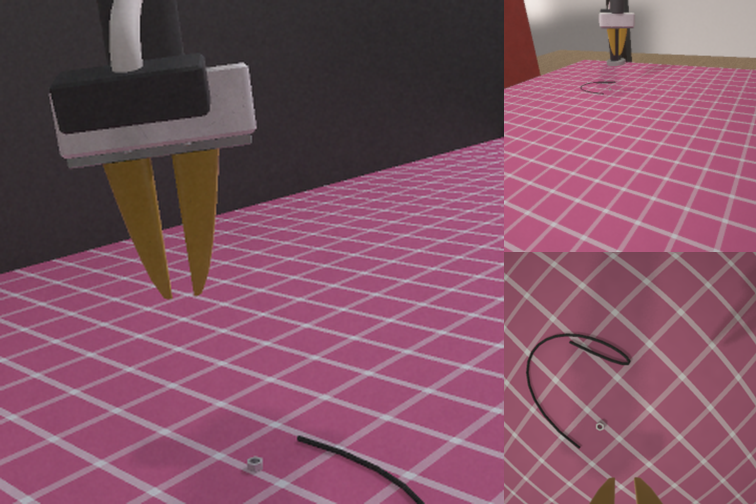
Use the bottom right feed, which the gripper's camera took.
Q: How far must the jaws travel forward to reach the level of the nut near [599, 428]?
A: Something like 117 millimetres.
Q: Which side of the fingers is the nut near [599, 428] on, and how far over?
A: 28 millimetres left.
